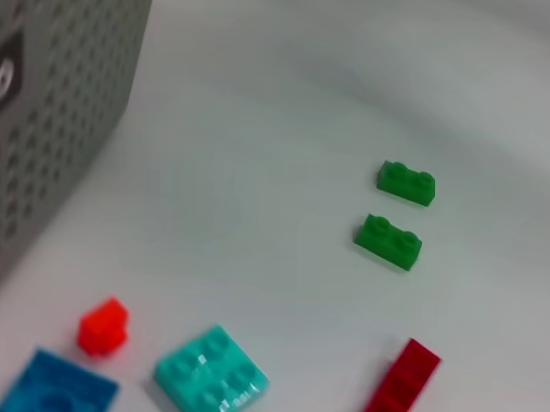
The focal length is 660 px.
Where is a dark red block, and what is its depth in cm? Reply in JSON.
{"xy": [399, 394], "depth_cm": 26.8}
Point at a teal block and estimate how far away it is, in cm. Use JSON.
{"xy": [209, 377], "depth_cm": 24.6}
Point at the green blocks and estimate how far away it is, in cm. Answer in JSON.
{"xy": [406, 181], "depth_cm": 36.8}
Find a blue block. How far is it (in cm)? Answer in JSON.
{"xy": [52, 407], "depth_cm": 22.3}
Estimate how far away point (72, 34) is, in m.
0.207
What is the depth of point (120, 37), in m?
0.260
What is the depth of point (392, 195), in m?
0.370
